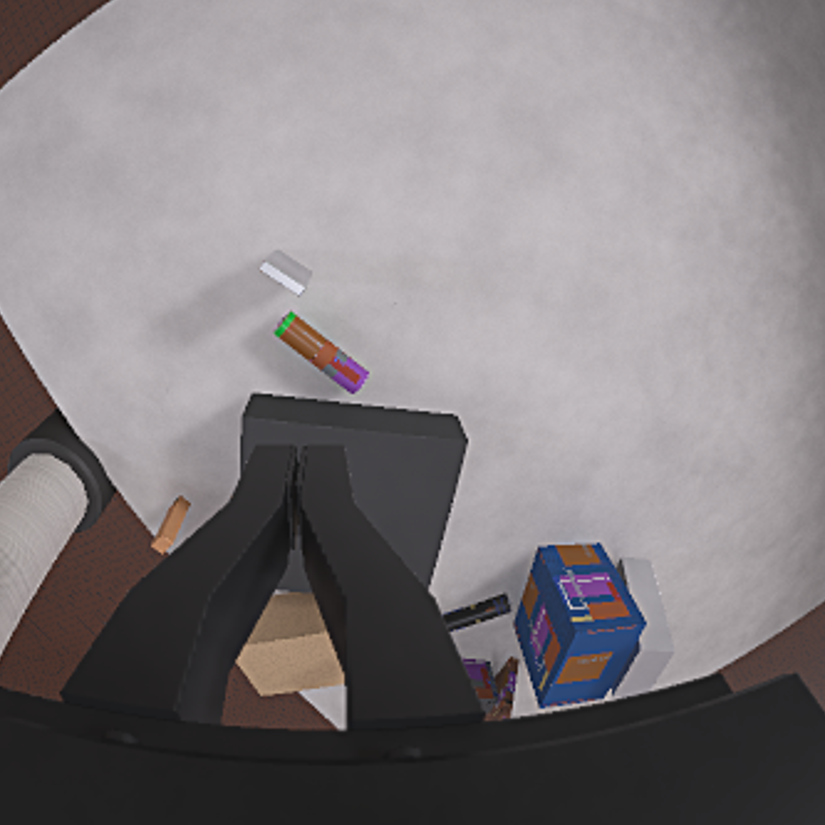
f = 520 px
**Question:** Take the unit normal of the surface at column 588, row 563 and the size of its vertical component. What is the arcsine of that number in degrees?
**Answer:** 0

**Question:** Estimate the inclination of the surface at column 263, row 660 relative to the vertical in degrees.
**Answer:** 90

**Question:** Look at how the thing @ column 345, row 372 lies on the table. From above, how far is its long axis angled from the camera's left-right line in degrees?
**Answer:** 43

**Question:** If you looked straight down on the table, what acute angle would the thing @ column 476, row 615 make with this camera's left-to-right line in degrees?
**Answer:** 19

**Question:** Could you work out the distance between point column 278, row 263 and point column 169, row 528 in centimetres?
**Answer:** 20.2

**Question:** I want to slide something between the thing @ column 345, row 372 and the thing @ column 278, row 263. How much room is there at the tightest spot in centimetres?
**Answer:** 2.0

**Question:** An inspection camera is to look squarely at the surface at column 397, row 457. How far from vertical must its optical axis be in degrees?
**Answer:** 0

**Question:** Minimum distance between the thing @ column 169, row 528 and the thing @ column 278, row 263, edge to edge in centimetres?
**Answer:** 19.3

